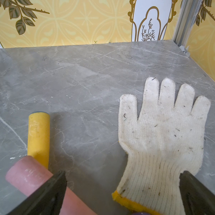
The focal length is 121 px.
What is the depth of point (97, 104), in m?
0.230
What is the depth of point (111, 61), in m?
0.333
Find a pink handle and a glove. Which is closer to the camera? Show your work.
Pink handle: pixel (28, 175), depth ≈ 11.3 cm
Glove: pixel (160, 134), depth ≈ 18.3 cm
Depths: 11.3 < 18.3
Closer to the camera: pink handle
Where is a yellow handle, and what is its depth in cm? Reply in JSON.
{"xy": [39, 134], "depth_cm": 15.3}
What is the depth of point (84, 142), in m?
0.182
